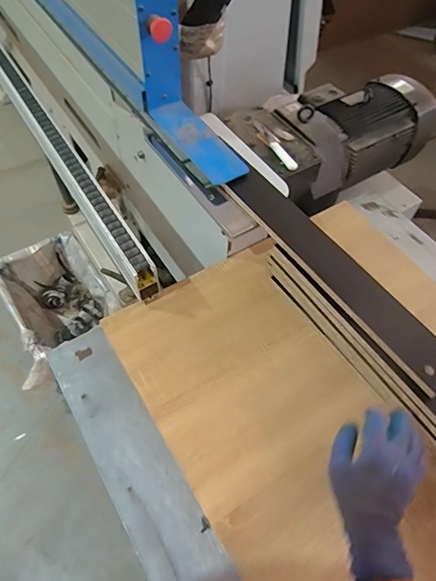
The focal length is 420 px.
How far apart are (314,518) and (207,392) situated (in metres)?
0.239

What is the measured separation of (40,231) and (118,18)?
1113mm

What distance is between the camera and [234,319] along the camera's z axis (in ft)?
2.479

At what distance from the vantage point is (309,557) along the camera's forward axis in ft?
1.839

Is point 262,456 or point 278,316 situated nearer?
point 262,456

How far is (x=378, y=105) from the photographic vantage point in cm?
101.7

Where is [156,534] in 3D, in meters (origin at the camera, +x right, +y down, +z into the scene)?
(-0.087, 0.342, 0.584)

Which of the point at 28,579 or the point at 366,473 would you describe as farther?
the point at 28,579

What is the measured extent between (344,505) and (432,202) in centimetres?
198.9

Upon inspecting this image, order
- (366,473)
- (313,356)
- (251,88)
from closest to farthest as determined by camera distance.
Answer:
(366,473) → (313,356) → (251,88)

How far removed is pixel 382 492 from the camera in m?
0.444

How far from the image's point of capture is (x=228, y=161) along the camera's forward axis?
80.6cm

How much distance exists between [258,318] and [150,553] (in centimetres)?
39.7

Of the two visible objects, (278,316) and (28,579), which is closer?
(278,316)

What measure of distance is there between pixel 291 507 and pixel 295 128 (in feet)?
2.484

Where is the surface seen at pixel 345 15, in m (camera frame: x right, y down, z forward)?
(0.694, -1.498, 2.267)

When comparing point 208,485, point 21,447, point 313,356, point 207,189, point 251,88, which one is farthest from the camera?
point 21,447

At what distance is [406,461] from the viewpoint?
469 millimetres

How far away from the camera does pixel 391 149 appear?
1.046m

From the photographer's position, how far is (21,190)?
6.233 feet

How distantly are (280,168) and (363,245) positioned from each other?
23.5cm

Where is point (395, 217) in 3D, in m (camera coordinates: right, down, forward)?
(0.388, -0.160, 0.914)

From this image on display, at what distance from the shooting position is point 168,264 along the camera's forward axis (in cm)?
142.5
